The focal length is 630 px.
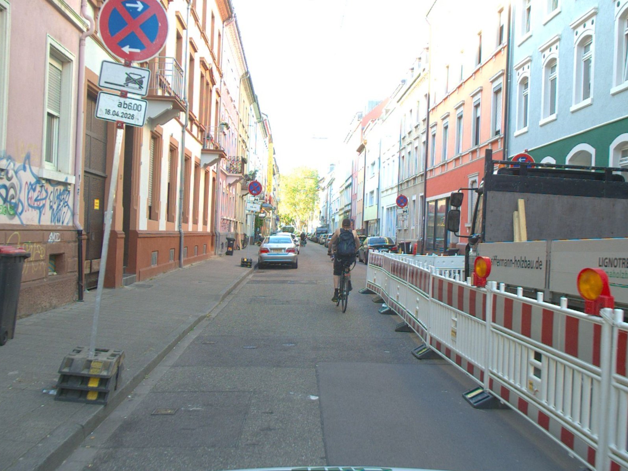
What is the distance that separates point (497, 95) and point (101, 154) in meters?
18.0

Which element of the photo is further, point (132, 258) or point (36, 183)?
point (132, 258)

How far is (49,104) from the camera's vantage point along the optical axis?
978 cm

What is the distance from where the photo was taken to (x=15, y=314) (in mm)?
7210

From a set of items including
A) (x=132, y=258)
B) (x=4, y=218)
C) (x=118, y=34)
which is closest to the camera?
(x=118, y=34)

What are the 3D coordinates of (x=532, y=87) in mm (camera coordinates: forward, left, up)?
(21891, -7535, 4874)

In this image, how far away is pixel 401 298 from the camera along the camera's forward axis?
1124cm

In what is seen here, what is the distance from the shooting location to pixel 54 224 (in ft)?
33.2

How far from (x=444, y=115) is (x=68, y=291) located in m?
26.8

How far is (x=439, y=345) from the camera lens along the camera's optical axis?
7.80 metres

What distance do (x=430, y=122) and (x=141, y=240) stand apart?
25.8m

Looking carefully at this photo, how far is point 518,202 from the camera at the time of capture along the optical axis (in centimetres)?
954

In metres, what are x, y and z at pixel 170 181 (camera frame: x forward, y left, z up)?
(19.52, 4.45, 1.58)

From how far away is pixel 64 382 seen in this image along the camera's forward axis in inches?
226

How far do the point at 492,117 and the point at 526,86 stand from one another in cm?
312

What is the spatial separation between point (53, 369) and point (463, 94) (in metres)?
27.7

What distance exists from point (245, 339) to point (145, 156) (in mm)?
8591

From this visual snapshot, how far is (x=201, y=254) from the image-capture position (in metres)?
26.5

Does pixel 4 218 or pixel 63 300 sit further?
pixel 63 300

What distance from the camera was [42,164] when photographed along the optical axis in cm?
955

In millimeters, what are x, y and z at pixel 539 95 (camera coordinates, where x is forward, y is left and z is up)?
(21150, -7512, 4438)

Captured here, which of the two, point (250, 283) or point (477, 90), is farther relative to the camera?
point (477, 90)

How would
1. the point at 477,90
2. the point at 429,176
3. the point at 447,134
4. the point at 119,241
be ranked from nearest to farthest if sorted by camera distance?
the point at 119,241, the point at 477,90, the point at 447,134, the point at 429,176
